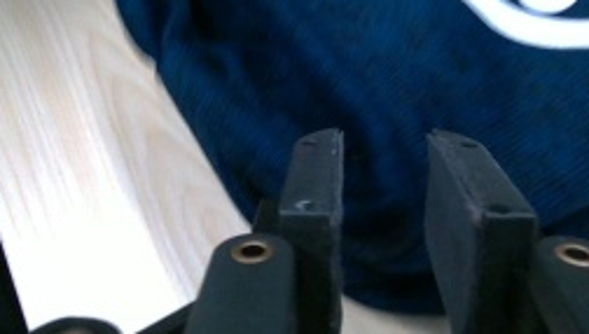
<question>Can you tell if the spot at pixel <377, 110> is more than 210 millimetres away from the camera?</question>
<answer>no</answer>
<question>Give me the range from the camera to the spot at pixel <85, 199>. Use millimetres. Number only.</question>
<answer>211</answer>
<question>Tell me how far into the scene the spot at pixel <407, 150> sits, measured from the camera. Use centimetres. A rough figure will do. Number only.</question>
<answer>12</answer>
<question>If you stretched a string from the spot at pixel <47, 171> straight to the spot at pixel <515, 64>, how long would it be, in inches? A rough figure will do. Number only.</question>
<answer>7</answer>
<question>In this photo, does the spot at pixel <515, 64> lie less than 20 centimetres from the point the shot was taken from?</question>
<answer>yes</answer>
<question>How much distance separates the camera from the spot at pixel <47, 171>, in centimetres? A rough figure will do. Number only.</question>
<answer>22</answer>
